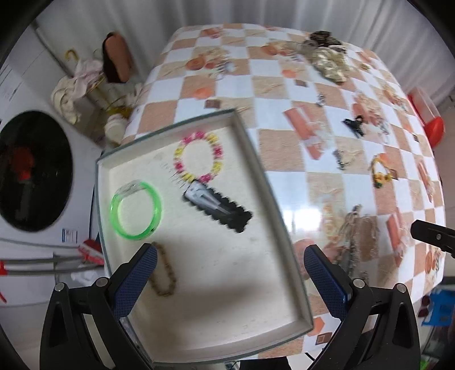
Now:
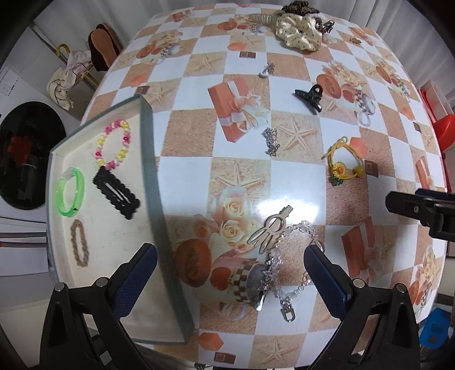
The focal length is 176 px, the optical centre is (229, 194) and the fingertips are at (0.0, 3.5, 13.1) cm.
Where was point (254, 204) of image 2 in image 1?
[338, 206]
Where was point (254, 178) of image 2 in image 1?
[335, 187]
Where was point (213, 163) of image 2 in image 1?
[307, 177]
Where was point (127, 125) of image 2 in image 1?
[217, 137]
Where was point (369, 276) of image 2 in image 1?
[402, 249]
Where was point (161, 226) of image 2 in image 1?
[284, 231]
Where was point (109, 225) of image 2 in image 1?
[212, 242]
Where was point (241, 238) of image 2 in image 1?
[334, 232]
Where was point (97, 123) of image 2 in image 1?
[170, 133]
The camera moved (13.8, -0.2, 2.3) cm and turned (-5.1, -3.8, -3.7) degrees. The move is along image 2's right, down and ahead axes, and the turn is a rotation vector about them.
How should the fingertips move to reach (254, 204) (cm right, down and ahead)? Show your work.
In image 1: (338, 206)
Lens distortion: too large to triangulate
Estimated depth ≈ 17.6 cm
Right of the camera = (x − centre x) × depth / focal length = (254 − 229) × 17.6 / 176 = 2.5 cm
Down from the camera = (y − centre y) × depth / focal length = (204 − 194) × 17.6 / 176 = 1.0 cm
From the fingertips = (right, down, depth) − fingertips = (2.5, 1.0, 17.6) − (0.0, 3.5, 13.1) = (2.5, -2.5, 4.5) cm
Between the fingers? no
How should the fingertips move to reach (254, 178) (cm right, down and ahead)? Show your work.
In image 1: (335, 187)
Lens distortion: too large to triangulate
Estimated depth ≈ 18.1 cm
Right of the camera = (x − centre x) × depth / focal length = (254 − 229) × 18.1 / 176 = 2.6 cm
Down from the camera = (y − centre y) × depth / focal length = (178 − 194) × 18.1 / 176 = -1.6 cm
From the fingertips = (right, down, depth) − fingertips = (2.6, -1.6, 18.1) − (0.0, 3.5, 13.1) = (2.6, -5.1, 5.0) cm
Between the fingers? no
